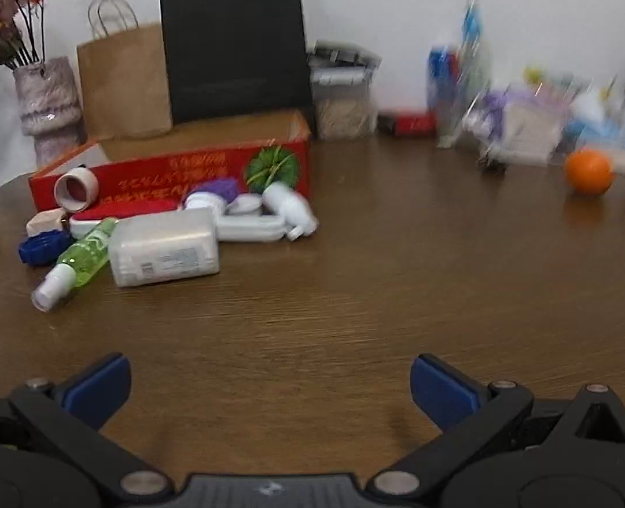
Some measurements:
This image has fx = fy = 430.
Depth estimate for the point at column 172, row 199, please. Roughly 451 millimetres.
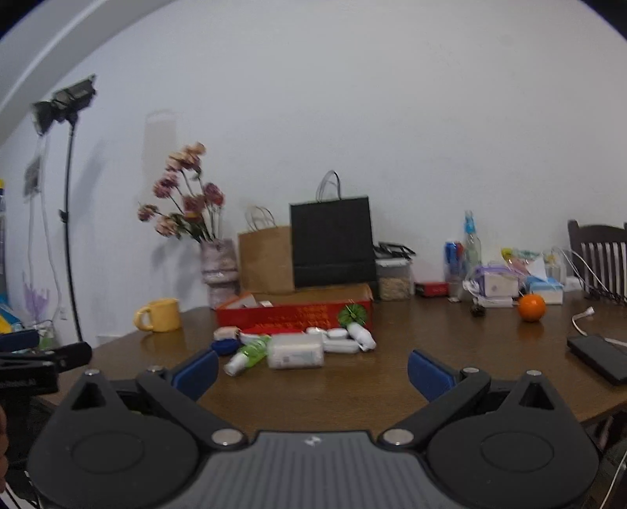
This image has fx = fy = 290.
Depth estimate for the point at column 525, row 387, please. Roughly 67 millimetres.
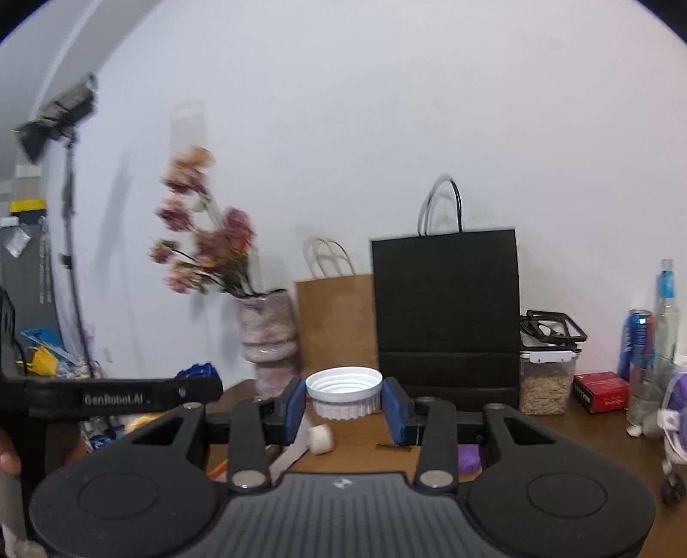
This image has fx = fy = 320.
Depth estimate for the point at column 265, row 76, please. Roughly 677 millimetres.
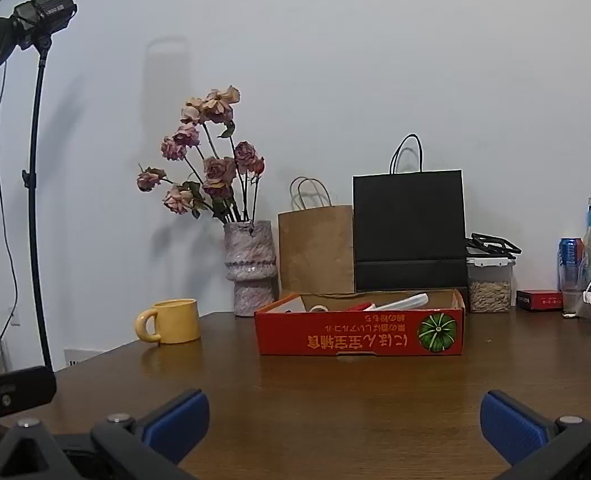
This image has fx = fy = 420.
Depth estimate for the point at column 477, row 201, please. Roughly 967 millimetres.
